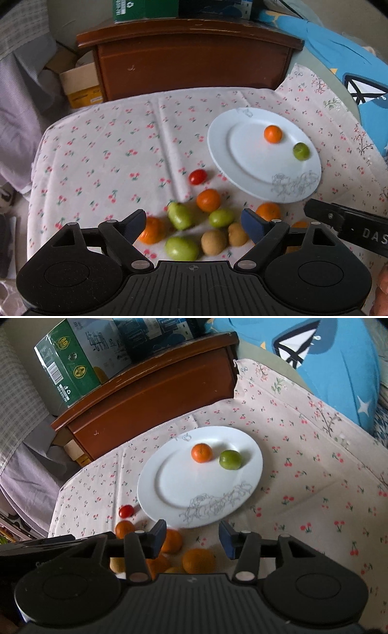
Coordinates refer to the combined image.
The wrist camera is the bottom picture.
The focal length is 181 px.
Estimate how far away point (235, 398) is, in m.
0.40
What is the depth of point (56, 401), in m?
0.61
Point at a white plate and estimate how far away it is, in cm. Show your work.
Pixel: (169, 485)
Edge pixels: (141, 508), (257, 445)
Size in the image = sqrt((257 - 141)^2 + (508 - 445)^2) = 132 px
True size ≈ 20.0 cm
Distance = focal length * true size / size in the image = 181 * 20.0 / 132 = 27.4 cm
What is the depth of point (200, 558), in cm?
16.8
